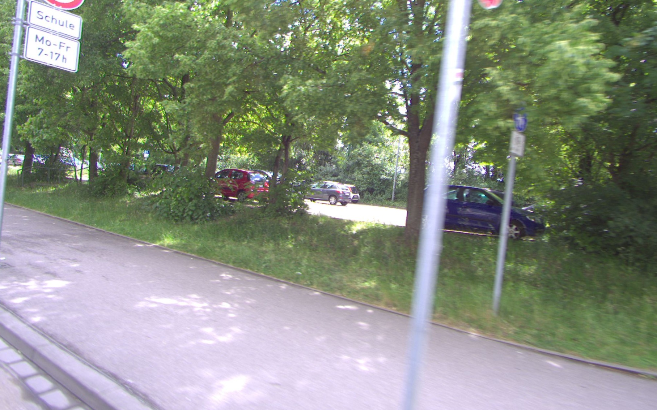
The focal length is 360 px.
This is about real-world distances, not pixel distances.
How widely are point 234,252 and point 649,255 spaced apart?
8.54m

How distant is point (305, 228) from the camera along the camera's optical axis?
1065 centimetres

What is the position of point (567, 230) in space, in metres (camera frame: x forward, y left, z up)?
(9.22, -6.23, -0.64)

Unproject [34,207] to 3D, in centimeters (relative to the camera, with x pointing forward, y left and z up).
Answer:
(1177, 960, -9)

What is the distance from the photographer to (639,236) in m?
6.54

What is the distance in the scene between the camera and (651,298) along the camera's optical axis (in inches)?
239

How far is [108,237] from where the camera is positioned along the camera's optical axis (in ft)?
27.5

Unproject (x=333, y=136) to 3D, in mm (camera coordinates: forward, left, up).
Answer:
(7951, -115, 1458)

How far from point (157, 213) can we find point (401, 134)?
28.9 ft

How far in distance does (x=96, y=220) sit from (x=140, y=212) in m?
2.67

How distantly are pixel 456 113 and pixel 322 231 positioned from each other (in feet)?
27.4

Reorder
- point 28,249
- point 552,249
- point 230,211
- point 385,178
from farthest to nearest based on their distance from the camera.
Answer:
point 385,178, point 230,211, point 552,249, point 28,249

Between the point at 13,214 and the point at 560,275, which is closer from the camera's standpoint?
the point at 560,275

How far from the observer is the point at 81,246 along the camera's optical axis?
22.9ft

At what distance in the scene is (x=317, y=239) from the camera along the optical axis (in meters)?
9.60

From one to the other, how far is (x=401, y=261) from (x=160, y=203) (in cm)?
827

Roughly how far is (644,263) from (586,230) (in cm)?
118

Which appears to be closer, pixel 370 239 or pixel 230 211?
pixel 370 239

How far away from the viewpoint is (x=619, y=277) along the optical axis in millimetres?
6775

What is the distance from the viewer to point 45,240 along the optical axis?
23.5ft

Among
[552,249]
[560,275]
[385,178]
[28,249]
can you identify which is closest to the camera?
[28,249]

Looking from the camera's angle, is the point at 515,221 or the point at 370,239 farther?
the point at 515,221

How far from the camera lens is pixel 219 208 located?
41.6ft
